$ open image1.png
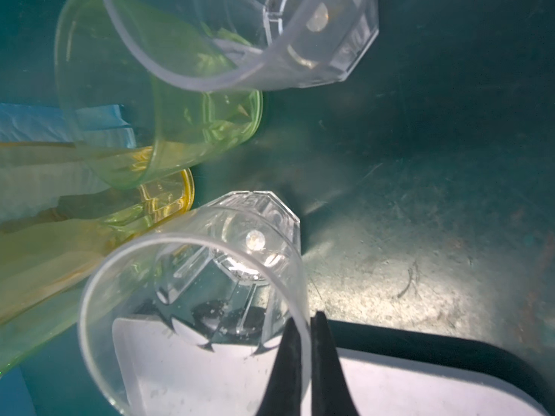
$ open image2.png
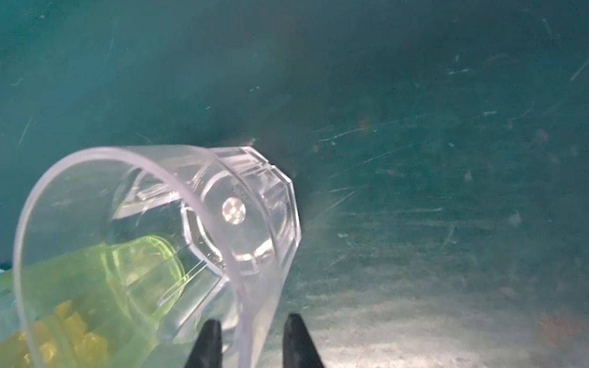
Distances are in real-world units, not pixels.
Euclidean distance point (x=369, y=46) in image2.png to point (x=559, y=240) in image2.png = 9.8 centimetres
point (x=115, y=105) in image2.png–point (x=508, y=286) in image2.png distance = 20.6 centimetres
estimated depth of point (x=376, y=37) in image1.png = 11.9 centimetres
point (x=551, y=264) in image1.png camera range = 11.0 centimetres
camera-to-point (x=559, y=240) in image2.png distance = 14.9 centimetres
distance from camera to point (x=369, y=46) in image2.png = 15.1 centimetres
